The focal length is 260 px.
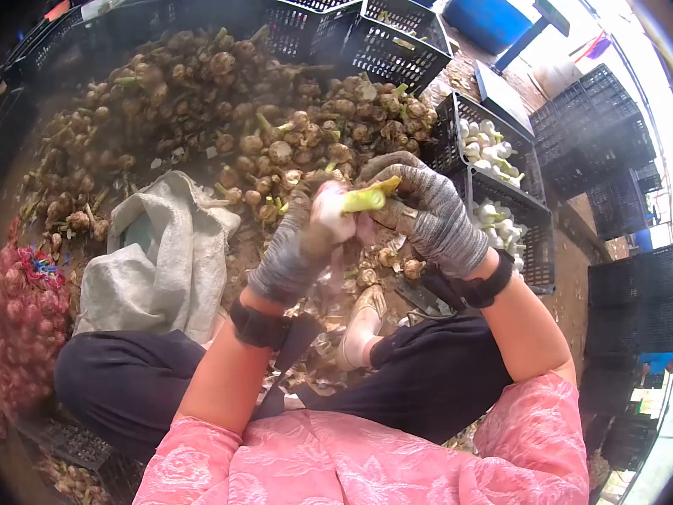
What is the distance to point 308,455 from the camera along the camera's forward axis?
0.660ft

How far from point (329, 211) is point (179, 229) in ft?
1.320

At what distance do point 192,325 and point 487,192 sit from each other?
85.8cm

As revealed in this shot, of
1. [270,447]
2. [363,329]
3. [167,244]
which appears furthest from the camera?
[363,329]

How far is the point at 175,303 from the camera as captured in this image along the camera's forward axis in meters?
0.452

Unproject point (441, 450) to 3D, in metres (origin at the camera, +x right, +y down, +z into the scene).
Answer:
(0.112, 0.209, 0.199)

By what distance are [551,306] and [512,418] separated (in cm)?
111.9

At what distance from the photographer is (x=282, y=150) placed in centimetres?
58.7

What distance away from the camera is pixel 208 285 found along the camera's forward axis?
1.592ft

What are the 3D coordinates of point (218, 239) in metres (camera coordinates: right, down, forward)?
(-0.254, -0.030, 0.519)

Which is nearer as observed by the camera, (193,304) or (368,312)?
(193,304)

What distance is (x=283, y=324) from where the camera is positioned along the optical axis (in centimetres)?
25.9

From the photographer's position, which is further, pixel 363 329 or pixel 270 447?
pixel 363 329

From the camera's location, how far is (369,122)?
661mm

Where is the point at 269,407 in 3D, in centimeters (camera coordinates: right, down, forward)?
(-11.0, 25.2, 35.8)

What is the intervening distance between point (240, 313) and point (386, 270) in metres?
0.506

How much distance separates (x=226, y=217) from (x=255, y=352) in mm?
389

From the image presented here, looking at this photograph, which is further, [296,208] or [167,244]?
[167,244]

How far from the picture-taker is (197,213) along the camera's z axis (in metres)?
0.575

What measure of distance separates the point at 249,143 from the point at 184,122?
221 mm

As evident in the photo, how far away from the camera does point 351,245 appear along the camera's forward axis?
0.255 m

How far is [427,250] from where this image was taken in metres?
0.206

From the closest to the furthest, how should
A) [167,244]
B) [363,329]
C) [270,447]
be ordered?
[270,447]
[167,244]
[363,329]
